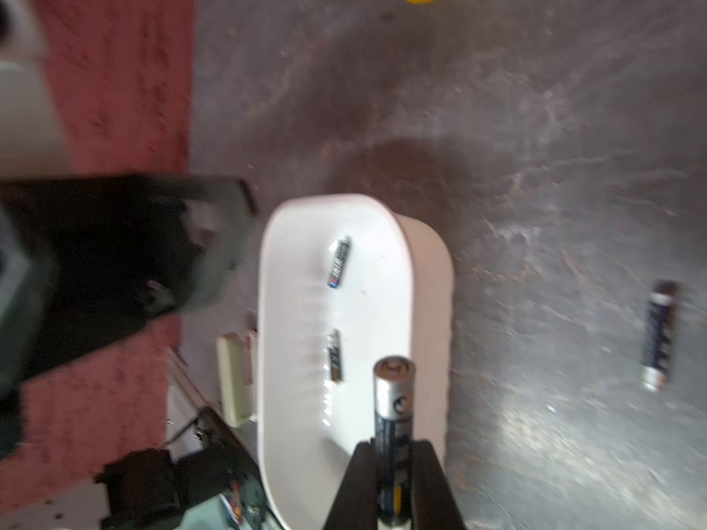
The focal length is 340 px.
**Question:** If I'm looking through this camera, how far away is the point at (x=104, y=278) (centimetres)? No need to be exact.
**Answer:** 16 cm

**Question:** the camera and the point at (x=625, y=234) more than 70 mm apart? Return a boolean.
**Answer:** true

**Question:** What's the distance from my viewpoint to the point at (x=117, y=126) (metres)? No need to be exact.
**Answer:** 0.61 m

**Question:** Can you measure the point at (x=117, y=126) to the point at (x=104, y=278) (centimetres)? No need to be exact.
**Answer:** 57 cm

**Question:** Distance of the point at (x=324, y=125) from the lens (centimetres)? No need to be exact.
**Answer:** 34 cm

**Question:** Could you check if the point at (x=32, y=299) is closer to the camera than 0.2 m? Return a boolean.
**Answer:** true

